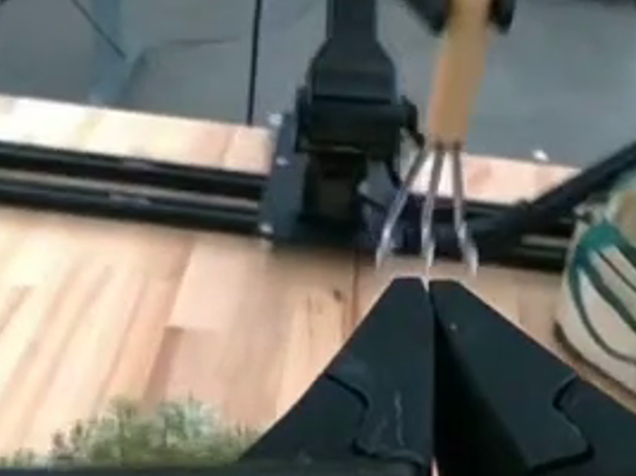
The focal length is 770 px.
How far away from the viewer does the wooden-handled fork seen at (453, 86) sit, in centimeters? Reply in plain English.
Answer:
Looks like 28.1cm.
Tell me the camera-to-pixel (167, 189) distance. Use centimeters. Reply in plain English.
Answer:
It's about 72.6cm away.
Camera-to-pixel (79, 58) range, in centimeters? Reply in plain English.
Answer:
Estimated at 269.6cm.
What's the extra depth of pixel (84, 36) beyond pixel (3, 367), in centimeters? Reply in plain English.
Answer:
I'd say 227.8cm.
